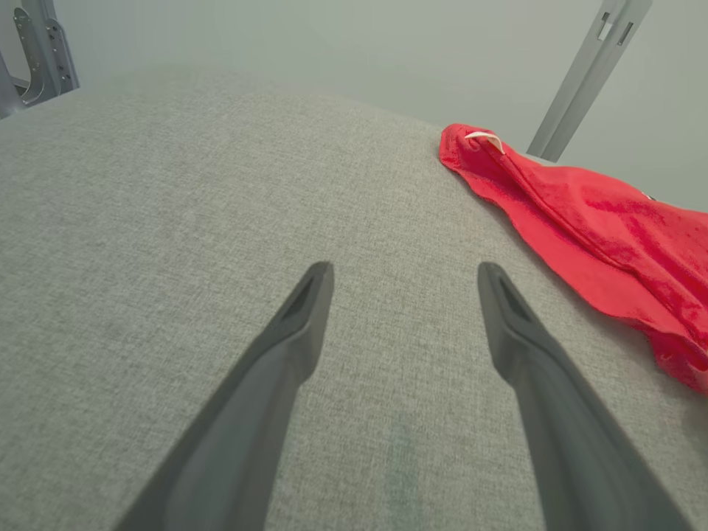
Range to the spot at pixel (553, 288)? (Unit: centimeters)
21.0cm.

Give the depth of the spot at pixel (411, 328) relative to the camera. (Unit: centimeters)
17.8cm or so.

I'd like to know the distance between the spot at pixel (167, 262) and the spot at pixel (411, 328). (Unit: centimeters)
It's about 12.4cm.

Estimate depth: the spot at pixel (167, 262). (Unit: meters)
Roughly 0.186m.

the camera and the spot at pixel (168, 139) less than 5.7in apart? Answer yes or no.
No.

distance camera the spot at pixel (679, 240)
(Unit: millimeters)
Looks like 220mm.

